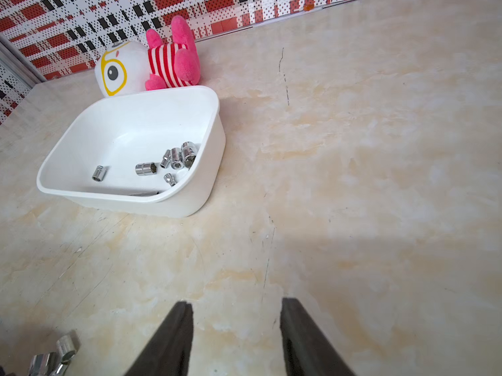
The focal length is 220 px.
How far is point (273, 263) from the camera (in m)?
0.222
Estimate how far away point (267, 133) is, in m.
0.312
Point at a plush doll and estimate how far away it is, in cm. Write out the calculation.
Pixel: (132, 69)
Edge pixels: (95, 72), (195, 47)
Size in pixels = sqrt((195 - 95)^2 + (72 - 47)^2) = 103 px
True size: about 18.3 cm
Depth = focal length * true size / size in pixels = 220 * 18.3 / 103 = 39.1 cm
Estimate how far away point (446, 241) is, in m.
0.191
